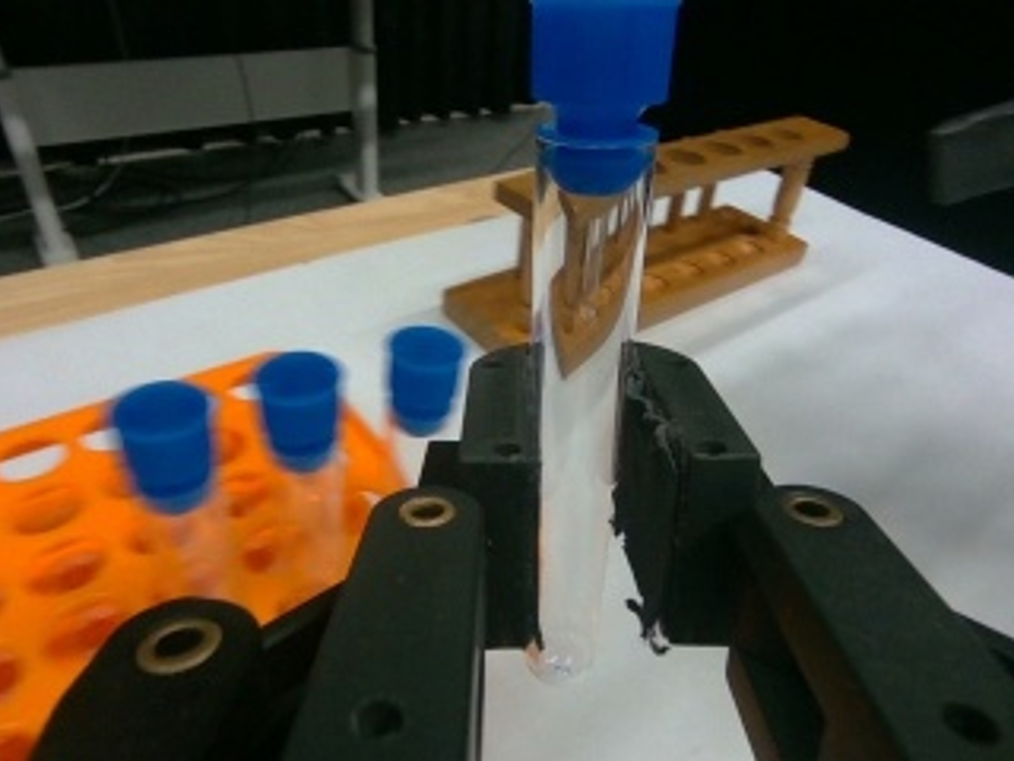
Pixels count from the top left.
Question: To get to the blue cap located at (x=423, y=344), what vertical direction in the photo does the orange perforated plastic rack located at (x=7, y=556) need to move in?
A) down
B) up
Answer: B

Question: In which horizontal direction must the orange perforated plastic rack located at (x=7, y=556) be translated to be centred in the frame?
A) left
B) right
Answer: B

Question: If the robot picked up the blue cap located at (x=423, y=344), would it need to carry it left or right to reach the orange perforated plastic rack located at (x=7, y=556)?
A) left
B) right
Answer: A

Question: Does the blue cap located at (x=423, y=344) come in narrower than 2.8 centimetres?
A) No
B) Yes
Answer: B

